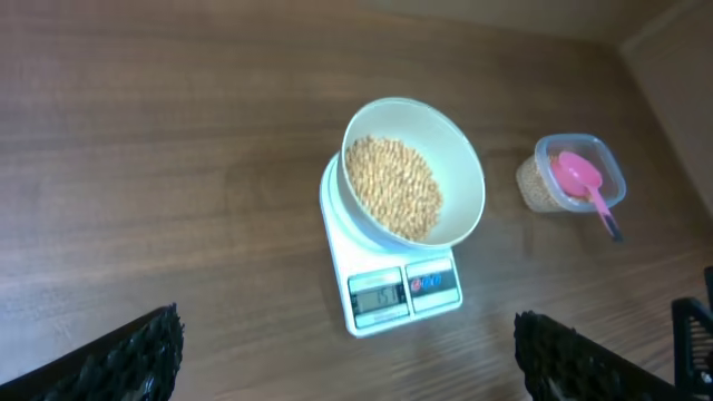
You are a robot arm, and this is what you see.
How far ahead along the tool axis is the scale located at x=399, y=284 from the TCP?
25.3 centimetres.
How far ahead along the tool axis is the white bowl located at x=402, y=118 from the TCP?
34.5 centimetres.
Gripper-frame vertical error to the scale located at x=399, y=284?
Down by 19.1 centimetres.
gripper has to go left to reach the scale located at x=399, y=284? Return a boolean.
False
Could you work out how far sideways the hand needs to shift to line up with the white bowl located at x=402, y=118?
Right by 5.2 centimetres.
